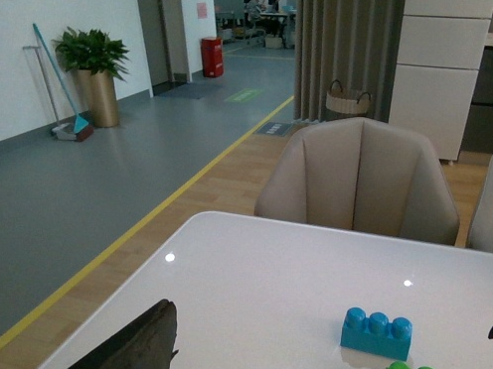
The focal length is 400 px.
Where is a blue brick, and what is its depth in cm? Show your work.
Pixel: (377, 336)
Edges: (343, 326), (410, 341)
Size in pixels = √((410 - 343)² + (341 - 326)²) = 69 px
True size ≈ 9.2 cm
Distance from the camera = focal length · true size / size in pixels = 400 · 9.2 / 69 = 53.3 cm
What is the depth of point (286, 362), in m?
0.557
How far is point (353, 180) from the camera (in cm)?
92.7
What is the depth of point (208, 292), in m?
0.690
